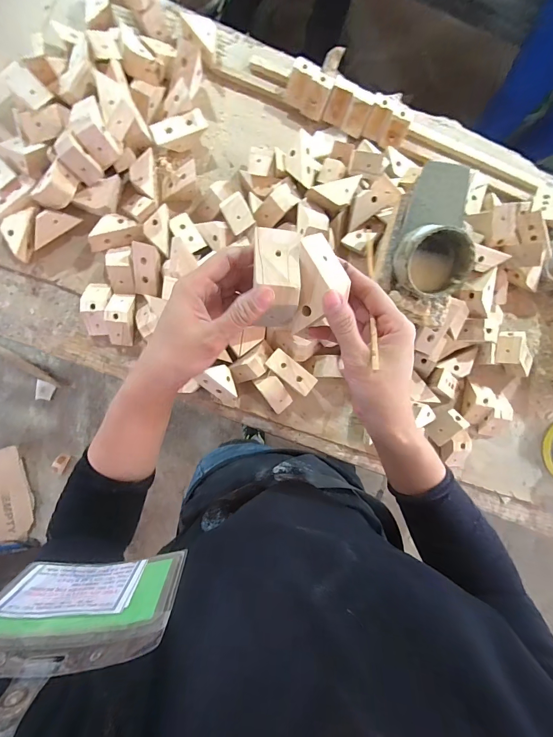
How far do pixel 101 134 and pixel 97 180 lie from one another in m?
0.074

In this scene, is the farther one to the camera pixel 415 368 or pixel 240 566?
pixel 415 368

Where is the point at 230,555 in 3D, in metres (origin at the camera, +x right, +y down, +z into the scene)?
(-0.031, 0.125, 0.227)

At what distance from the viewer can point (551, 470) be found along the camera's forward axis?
0.632 meters

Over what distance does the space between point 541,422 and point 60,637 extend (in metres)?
0.767

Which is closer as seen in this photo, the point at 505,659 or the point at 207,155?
the point at 505,659

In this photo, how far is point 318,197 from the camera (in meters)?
0.525

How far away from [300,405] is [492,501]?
1.320 ft

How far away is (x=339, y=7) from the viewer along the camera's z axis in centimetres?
115.6

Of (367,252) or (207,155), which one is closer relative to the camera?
(367,252)

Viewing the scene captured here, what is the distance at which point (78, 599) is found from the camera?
19.5 cm

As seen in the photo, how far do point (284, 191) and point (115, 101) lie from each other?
0.892 ft

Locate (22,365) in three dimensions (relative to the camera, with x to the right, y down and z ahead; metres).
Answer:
(-1.004, -0.010, 1.346)

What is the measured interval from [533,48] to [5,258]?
5.208ft

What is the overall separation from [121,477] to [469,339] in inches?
22.08

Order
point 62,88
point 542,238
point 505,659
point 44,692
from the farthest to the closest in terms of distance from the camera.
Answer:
1. point 542,238
2. point 62,88
3. point 505,659
4. point 44,692

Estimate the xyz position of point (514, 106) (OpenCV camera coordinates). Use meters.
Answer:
(0.853, -0.941, 1.221)

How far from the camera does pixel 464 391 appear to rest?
0.624 m

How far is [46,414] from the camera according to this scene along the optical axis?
4.471 ft

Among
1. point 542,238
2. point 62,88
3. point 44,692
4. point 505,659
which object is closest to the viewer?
point 44,692

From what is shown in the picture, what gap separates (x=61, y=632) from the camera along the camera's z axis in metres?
0.170

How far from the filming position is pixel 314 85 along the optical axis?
1.897 ft

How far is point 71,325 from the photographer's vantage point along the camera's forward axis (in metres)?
0.565
